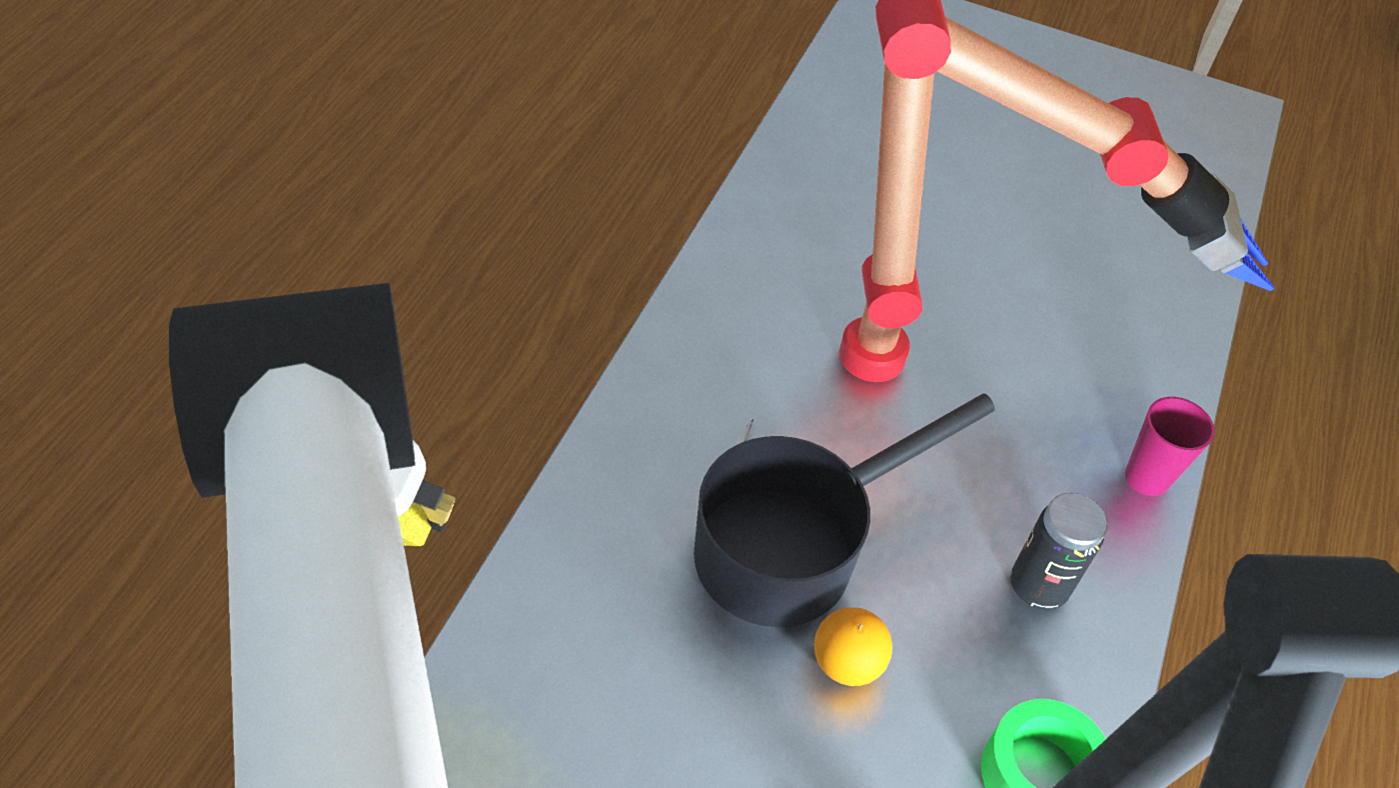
Prompt: Camera distance of the jar at pixel (1058, 550)?
Response: 4.1 ft.

Prompt: I need to know if the pot at pixel (794, 520) is closer than 9 ft to the camera. (yes/no)
Response: Yes.

Prompt: Find the distance between the cup at pixel (1162, 457) and the camera.
Response: 4.5 ft.

Prompt: distance camera pixel (224, 553)
Response: 7.4 ft.

Prompt: Give me the depth of pixel (725, 729).
Response: 4.0 ft.

Prompt: Would pixel (821, 670) be farther from the viewpoint than pixel (848, 229)? (yes/no)
Response: No.

Prompt: How far apart, point to point, are the cup at pixel (1162, 457) and pixel (821, 670)?
Response: 1.4 ft.

Prompt: So how far away from us is pixel (79, 440) in this picture?
Response: 7.8 ft.

